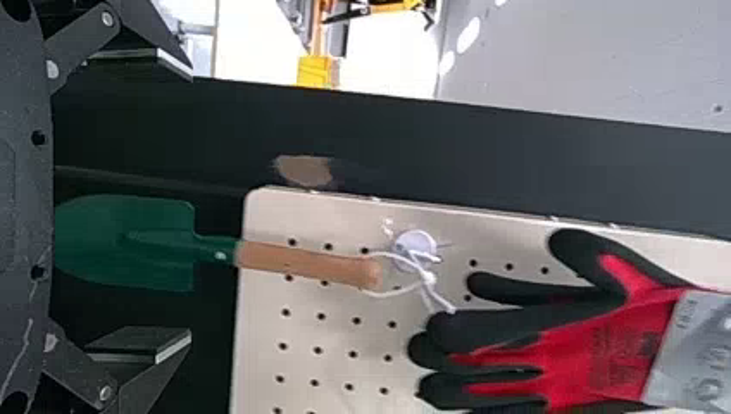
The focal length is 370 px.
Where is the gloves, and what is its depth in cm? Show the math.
Location: (595, 344)
Edges: (426, 329), (670, 312)
Size in pixels = sqrt((670 - 426)^2 + (329 - 312)^2) = 245 px
True size: about 13.7 cm
Depth = focal length * true size / size in pixels = 370 * 13.7 / 245 = 20.7 cm
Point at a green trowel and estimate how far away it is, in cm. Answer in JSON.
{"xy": [128, 240], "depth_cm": 24.5}
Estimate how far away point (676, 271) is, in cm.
30.0
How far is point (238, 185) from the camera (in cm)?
34.8
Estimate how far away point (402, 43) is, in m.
4.394
